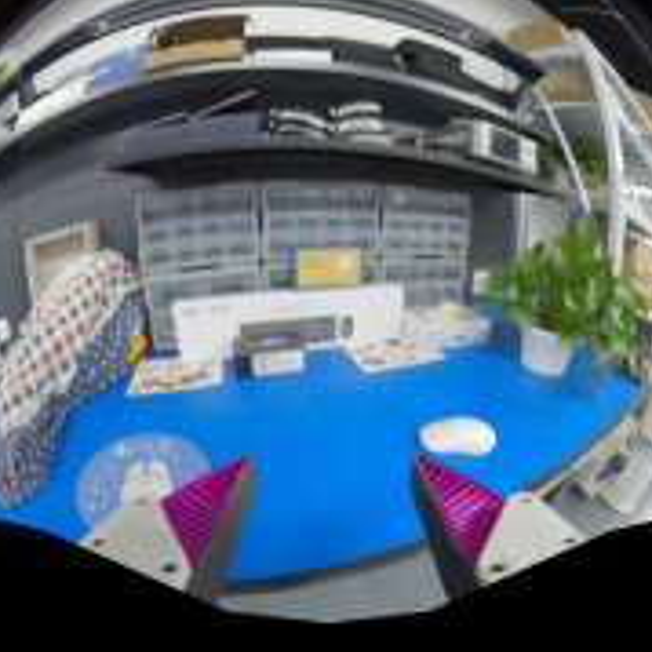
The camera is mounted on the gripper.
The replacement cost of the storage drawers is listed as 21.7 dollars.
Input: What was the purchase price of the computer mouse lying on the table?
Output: The purchase price of the computer mouse cannot be determined from the photo.
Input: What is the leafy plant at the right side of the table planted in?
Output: The leafy plant is in a white pot.
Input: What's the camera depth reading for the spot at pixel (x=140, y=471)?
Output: It's roughly 358 mm from the lens.
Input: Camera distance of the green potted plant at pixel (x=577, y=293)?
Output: Maybe 492 mm.
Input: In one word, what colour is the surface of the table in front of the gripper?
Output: Blue
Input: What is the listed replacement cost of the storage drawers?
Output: The listed replacement cost of the storage drawers is 21.7 dollars.
